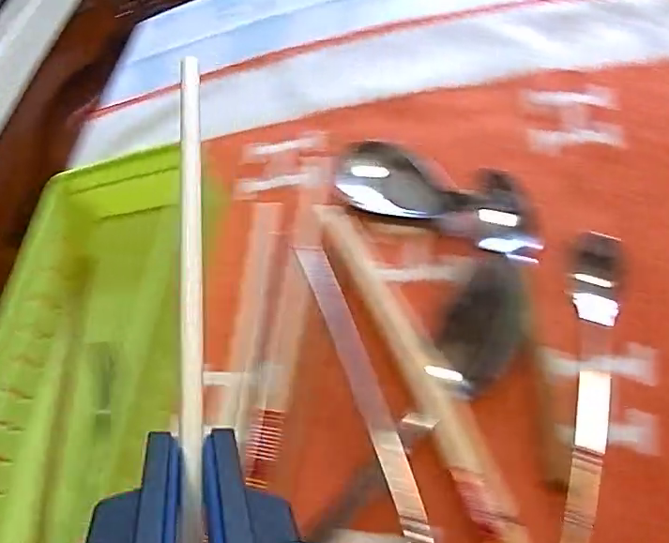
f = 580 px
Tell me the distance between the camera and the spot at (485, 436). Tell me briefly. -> It's about 22 cm away.
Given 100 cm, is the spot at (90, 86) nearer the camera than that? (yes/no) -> Yes
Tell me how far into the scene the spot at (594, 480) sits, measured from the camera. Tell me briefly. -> The depth is 20 cm.
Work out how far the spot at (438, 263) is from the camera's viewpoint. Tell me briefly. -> Depth: 27 cm.
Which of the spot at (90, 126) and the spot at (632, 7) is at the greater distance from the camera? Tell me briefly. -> It would be the spot at (90, 126).
